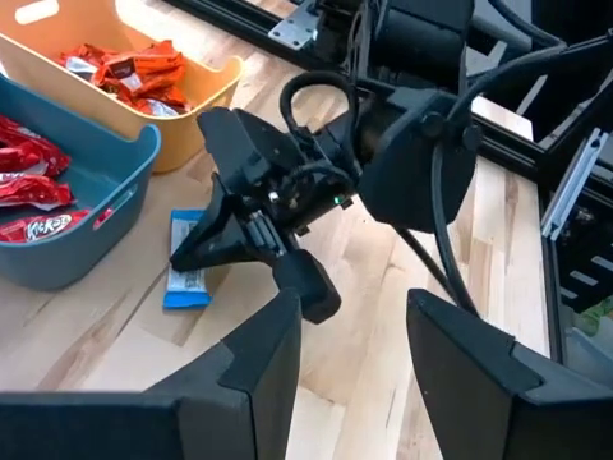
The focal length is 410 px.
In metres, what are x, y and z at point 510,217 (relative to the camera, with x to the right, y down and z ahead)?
(0.263, -0.016, 0.526)

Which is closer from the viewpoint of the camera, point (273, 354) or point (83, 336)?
point (273, 354)

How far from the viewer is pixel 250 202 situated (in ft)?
0.987

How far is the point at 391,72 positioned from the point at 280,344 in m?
0.227

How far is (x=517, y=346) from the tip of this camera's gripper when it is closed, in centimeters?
4.5

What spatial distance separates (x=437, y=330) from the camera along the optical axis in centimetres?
8.4

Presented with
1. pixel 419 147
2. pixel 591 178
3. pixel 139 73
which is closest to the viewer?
pixel 419 147

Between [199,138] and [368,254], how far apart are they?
0.647 feet

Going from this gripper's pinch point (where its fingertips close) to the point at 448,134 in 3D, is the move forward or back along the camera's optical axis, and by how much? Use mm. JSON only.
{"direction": "forward", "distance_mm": 107}

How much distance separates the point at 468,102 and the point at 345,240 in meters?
0.221

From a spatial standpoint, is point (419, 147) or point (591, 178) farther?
point (591, 178)

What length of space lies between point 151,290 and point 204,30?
1.368ft

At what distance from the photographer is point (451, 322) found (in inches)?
3.26

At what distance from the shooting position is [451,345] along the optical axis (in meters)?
0.077

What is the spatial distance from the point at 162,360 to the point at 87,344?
0.052 m

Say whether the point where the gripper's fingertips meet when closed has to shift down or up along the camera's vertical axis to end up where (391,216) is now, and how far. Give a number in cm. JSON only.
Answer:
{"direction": "up", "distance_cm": 2.7}

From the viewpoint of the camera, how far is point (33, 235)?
0.303 metres

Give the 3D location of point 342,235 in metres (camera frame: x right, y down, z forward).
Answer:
(0.037, 0.006, 0.421)

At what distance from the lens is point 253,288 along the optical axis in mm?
353

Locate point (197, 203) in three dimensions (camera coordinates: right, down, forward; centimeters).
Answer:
(-10.2, -2.4, 39.1)

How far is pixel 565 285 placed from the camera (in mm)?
691

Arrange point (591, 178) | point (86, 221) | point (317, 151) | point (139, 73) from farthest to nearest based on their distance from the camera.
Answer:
point (591, 178) > point (139, 73) > point (317, 151) > point (86, 221)

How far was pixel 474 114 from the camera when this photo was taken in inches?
25.14

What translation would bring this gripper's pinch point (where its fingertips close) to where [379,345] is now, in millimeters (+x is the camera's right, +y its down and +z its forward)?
(50, 80, 245)

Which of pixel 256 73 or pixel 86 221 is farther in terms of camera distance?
pixel 256 73

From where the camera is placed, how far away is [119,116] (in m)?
0.336

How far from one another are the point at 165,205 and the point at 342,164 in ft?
0.595
